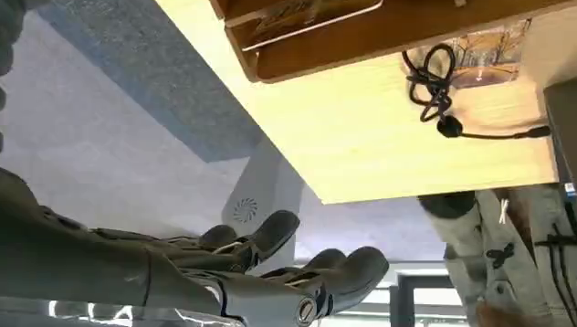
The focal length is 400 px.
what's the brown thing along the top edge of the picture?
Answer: a wooden tray
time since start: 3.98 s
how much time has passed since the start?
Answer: 3.98 seconds have passed since the start.
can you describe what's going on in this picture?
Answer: a dark robotic hand reaches in from the left near a pale wood tabletop. on the table there's a brown wooden tray, a coiled black cable and something in clear plastic. the floor is grey, and there's a bright window at the bottom.
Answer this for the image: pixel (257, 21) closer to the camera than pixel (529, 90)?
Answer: yes
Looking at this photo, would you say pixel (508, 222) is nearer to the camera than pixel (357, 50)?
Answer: no
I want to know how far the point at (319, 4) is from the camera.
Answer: 6.0 inches
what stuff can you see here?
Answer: robotic fingers, a table, a wooden tray, a black cable, a clear plastic package, a window
